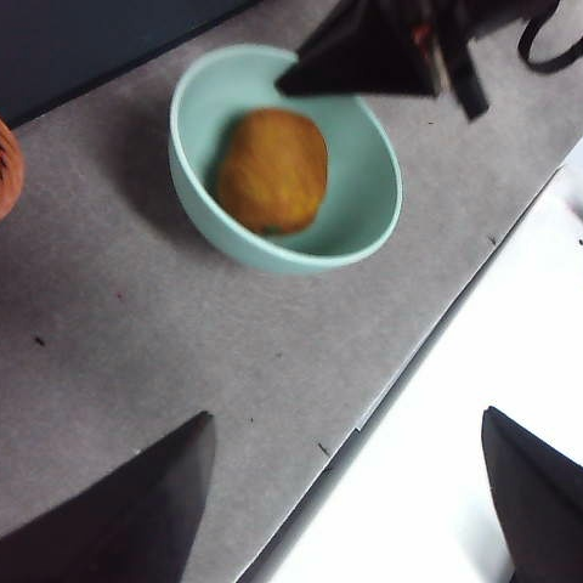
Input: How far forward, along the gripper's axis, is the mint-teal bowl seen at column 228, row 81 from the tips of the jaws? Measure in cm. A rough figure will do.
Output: about 20 cm
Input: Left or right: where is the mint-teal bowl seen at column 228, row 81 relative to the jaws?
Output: left
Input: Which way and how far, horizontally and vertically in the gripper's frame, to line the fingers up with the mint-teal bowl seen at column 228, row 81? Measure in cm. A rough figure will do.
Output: left 6 cm; up 7 cm
